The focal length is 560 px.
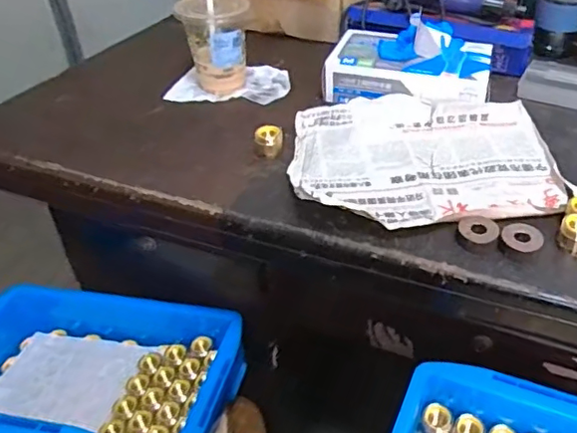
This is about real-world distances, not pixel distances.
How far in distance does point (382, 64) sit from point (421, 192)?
21.4 centimetres

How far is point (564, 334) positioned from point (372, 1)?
1.894 feet

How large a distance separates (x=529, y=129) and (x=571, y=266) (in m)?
0.237

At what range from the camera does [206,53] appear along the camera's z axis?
784 millimetres

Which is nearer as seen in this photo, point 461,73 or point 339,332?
point 461,73

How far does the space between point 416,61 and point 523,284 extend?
0.353 meters

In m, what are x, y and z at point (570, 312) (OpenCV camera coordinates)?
(0.255, 0.086, 0.480)

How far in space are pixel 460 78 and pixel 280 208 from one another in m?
0.299

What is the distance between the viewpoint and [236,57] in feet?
2.587

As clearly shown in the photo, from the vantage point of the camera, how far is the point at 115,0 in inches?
54.46

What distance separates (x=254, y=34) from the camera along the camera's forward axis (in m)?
0.954

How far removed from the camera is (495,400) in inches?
21.69

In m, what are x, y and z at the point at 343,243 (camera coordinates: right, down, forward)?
(0.057, 0.025, 0.560)

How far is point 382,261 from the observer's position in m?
0.543

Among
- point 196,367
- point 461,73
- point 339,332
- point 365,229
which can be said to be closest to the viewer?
point 365,229

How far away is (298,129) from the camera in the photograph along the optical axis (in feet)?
2.333

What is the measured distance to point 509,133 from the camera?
68.0 cm

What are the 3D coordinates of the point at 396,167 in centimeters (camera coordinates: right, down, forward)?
(12.8, -5.9, 64.6)

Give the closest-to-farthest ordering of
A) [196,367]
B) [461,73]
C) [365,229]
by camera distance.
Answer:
[365,229] < [461,73] < [196,367]

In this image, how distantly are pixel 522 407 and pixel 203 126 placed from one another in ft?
1.668

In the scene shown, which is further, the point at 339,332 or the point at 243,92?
the point at 339,332

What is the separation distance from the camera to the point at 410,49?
0.718 metres
